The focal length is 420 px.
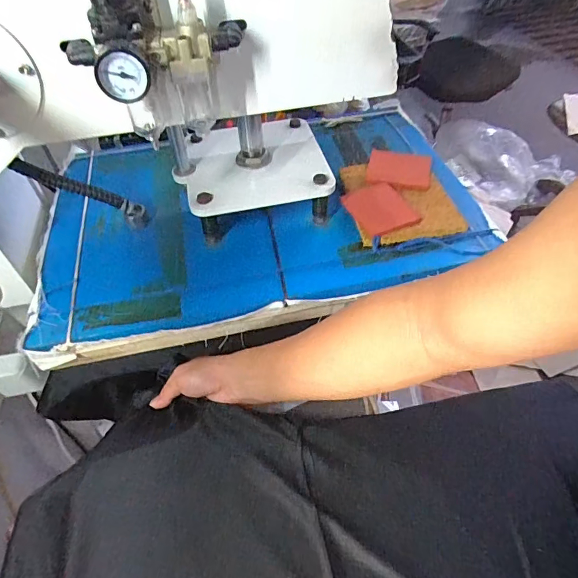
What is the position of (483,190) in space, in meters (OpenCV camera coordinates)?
(0.959, -0.487, 2.083)

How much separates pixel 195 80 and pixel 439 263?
351mm

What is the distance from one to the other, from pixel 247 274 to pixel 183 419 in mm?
186

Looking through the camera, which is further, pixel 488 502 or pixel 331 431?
pixel 331 431

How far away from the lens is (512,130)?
6.851 feet

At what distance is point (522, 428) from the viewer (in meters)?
0.42

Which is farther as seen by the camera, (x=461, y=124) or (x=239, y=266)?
(x=461, y=124)

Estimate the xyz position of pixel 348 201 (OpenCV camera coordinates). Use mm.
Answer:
(84, -123, 593)

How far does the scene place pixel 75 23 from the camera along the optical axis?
35.8 cm

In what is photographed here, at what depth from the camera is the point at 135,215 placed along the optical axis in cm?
59.6

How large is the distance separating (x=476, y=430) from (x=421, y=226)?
260mm

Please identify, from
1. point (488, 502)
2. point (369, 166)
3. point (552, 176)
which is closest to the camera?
point (488, 502)

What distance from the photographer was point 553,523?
0.38 meters

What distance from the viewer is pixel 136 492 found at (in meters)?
0.43

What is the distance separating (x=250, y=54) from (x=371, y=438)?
0.41 m

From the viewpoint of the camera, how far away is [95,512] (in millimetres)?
414

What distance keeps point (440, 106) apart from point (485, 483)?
2.27 meters

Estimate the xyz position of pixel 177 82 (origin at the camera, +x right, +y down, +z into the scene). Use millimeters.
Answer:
(-101, -187, 377)

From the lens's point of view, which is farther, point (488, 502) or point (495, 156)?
point (495, 156)

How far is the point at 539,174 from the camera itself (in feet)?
7.36

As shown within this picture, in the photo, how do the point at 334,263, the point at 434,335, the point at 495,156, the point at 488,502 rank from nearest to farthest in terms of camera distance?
the point at 434,335
the point at 488,502
the point at 334,263
the point at 495,156

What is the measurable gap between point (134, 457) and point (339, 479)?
8.36 inches

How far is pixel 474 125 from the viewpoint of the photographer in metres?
2.15
